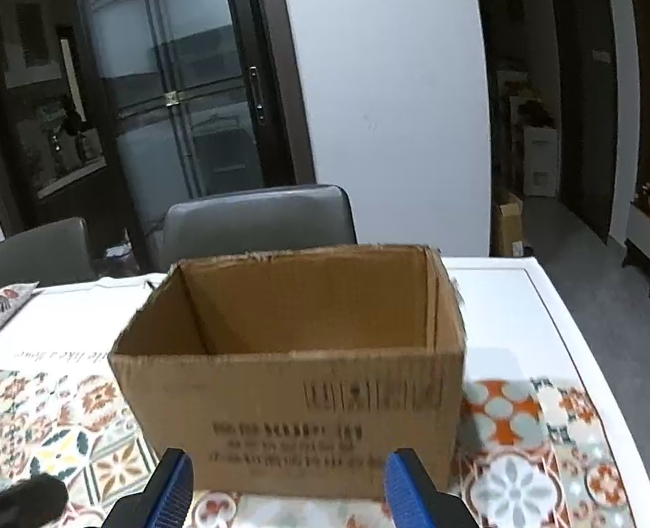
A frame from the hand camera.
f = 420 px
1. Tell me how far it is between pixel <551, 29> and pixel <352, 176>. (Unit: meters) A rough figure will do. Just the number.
2.8
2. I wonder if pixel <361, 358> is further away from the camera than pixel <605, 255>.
no
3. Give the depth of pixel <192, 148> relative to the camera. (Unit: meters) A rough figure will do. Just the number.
1.6
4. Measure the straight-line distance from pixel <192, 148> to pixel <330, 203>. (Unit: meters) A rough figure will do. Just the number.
1.0
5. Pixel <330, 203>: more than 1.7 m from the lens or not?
no
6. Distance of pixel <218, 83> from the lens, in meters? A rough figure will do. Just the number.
1.4
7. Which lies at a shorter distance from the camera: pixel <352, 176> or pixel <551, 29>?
pixel <352, 176>
